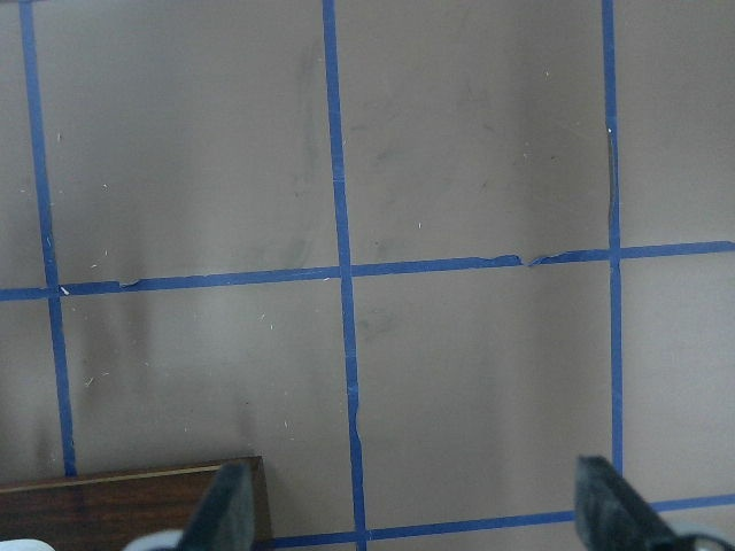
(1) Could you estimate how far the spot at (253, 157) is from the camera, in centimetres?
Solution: 44.5 cm
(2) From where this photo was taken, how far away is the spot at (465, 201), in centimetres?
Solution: 45.9 cm
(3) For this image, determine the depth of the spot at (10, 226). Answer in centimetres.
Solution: 43.8 cm
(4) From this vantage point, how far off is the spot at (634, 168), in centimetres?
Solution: 46.5 cm
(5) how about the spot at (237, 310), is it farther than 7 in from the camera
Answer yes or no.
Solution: yes
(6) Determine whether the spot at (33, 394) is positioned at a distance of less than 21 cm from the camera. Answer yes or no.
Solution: no
